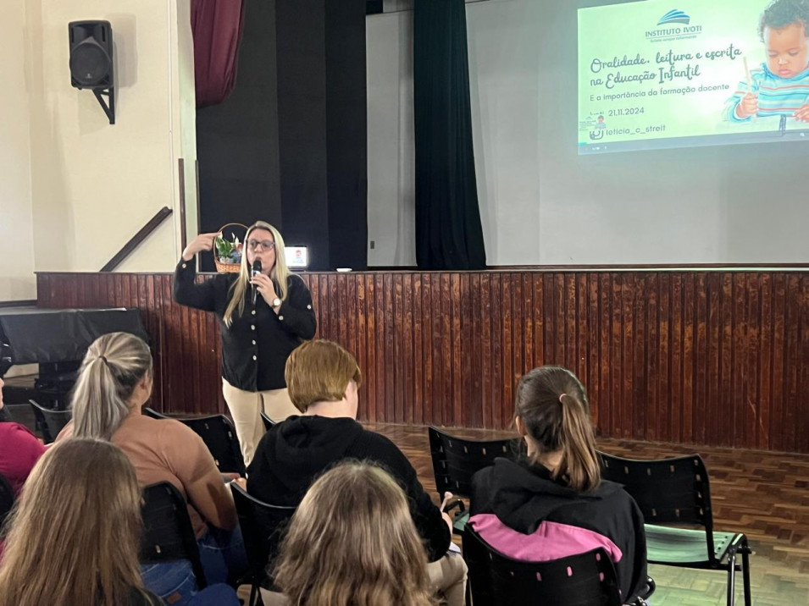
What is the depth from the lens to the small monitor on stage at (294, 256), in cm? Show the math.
Edges: (285, 257), (308, 257)
True size across the line of sight ≈ 22.4 cm
Size in the image = 308 - 285 = 23 px
Focal length ≈ 820 px
Depth = focal length × true size / size in the image = 820 × 22.4 / 23 = 798.6 cm
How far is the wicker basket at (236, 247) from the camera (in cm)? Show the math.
Edges: (233, 222), (224, 273)
True size across the line of sight ≈ 39.8 cm
Size in the image = √((233 - 224)² + (273 - 222)²) = 52 px
Depth = focal length × true size / size in the image = 820 × 39.8 / 52 = 627.6 cm
